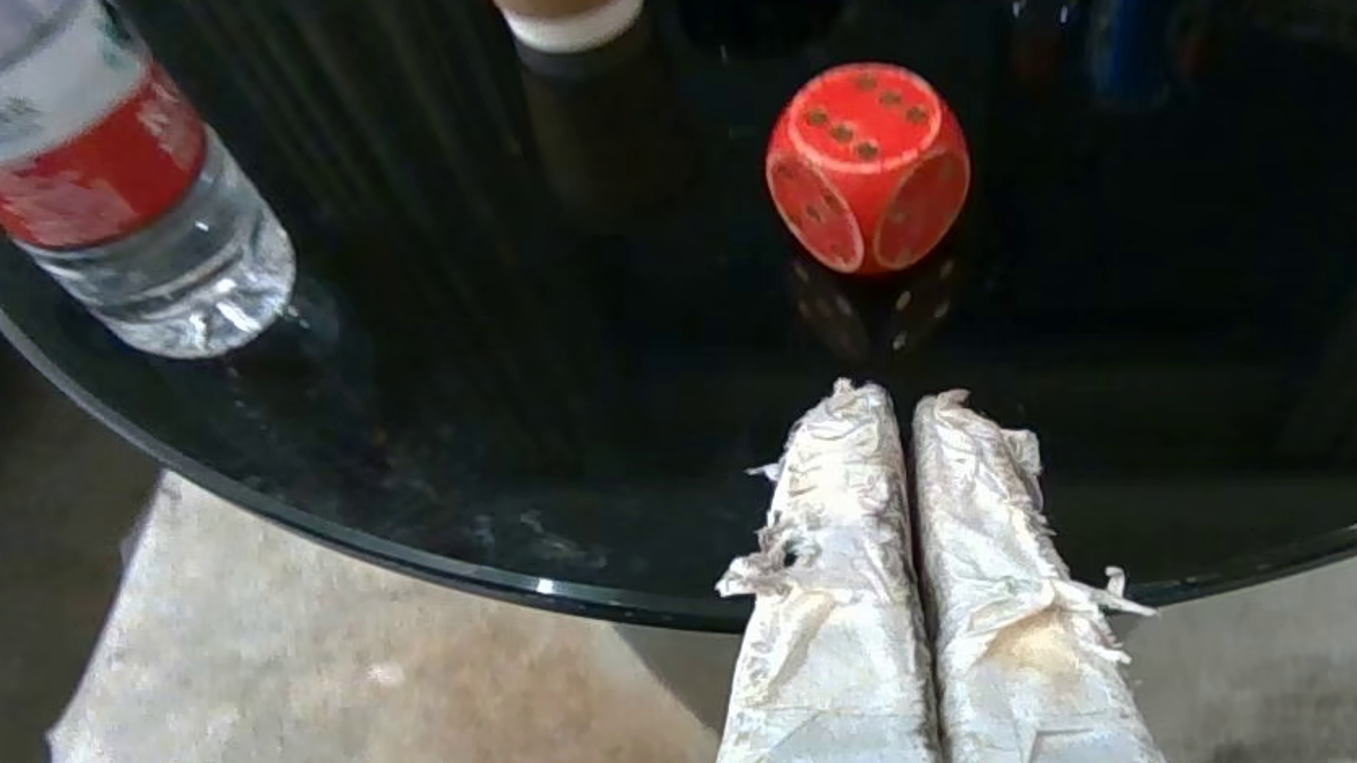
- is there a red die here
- yep
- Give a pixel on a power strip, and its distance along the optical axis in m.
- I don't see the power strip anywhere in the frame.
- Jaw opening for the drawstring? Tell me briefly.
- The camera can't see the drawstring from here.
